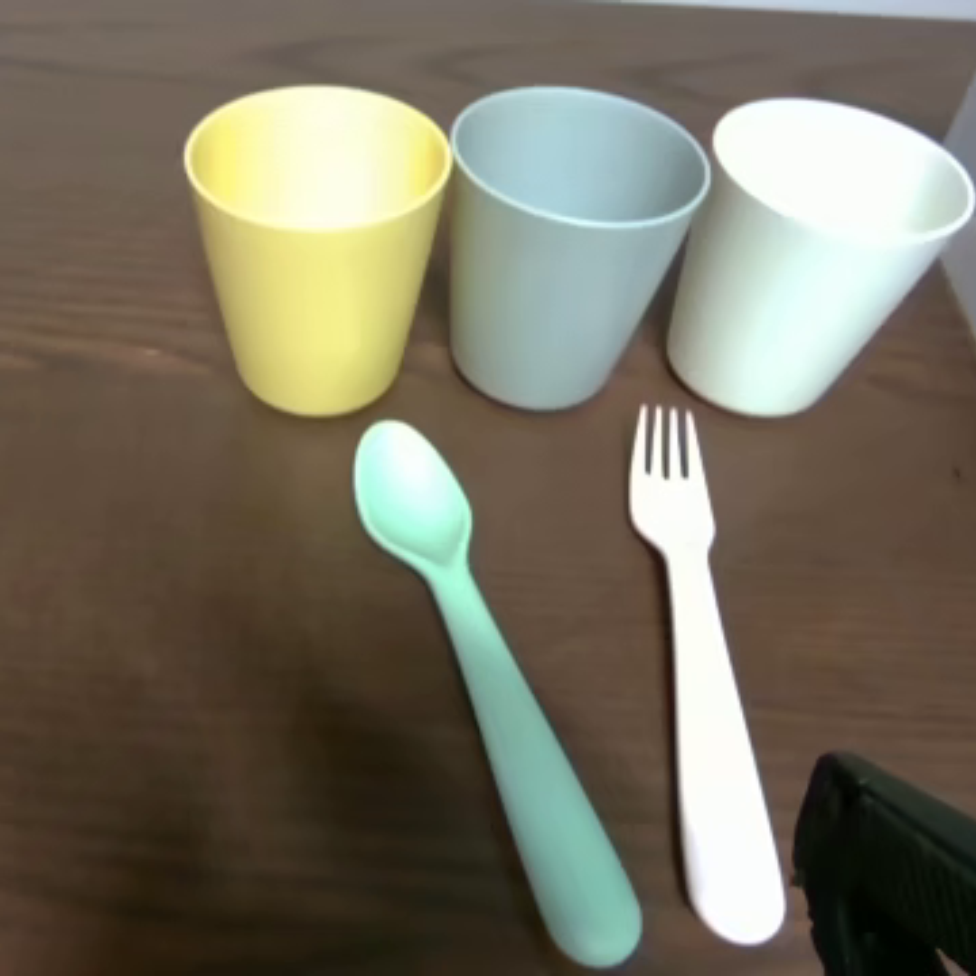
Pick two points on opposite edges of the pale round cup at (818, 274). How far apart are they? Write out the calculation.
Actual size ≈ 9.9 cm
Edges: (786, 413), (858, 109)
Apparent size = √((858 − 786)² + (413 − 109)²) = 312 px
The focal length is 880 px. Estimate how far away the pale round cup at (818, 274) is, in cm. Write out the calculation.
Distance from the camera = focal length × actual size ÷ apparent size = 880 × 9.9 ÷ 312 = 27.9 cm
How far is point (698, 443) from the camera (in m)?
0.29
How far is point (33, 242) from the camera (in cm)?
35.2
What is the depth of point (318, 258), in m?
0.24
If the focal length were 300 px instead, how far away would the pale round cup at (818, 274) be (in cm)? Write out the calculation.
Distance from the camera = focal length × actual size ÷ apparent size = 300 × 9.9 ÷ 312 = 9.5 cm
